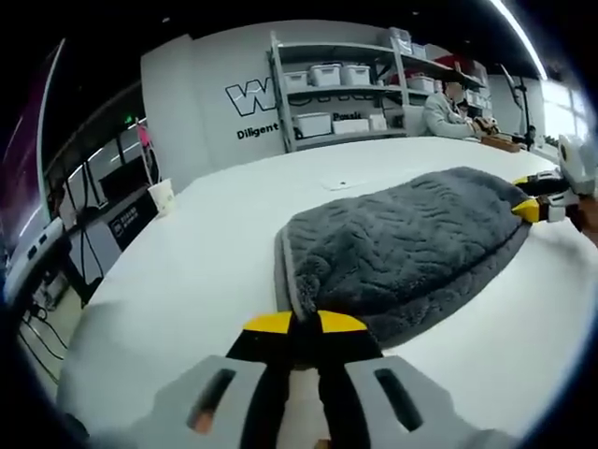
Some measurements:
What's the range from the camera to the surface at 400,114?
237.2 centimeters.

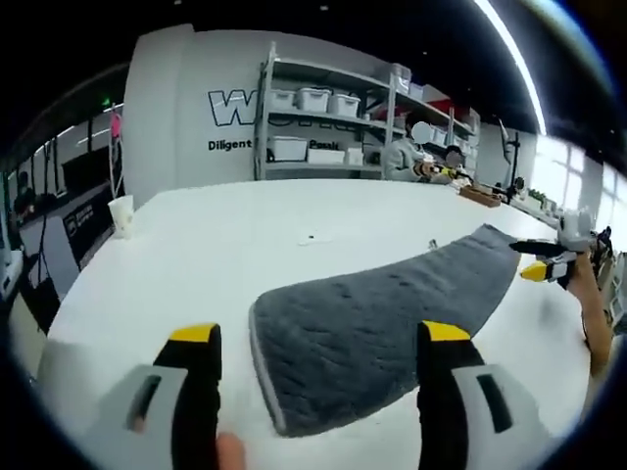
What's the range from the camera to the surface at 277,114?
182.9 centimeters.

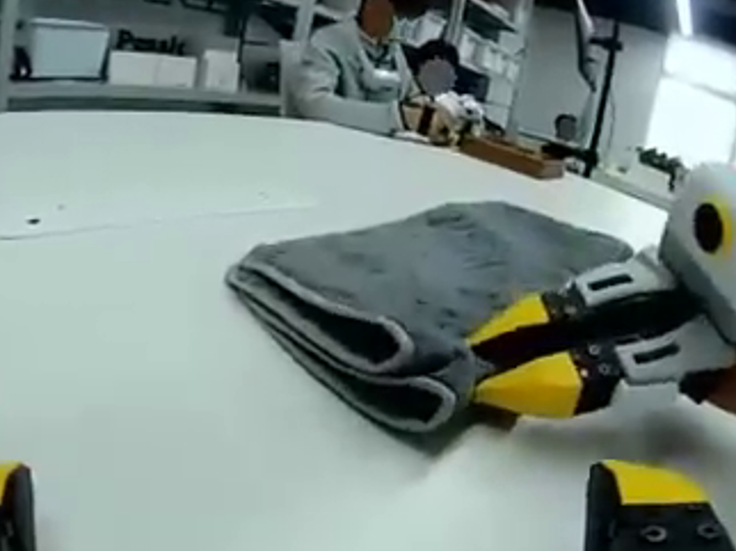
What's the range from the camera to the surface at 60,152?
46.0 centimeters.

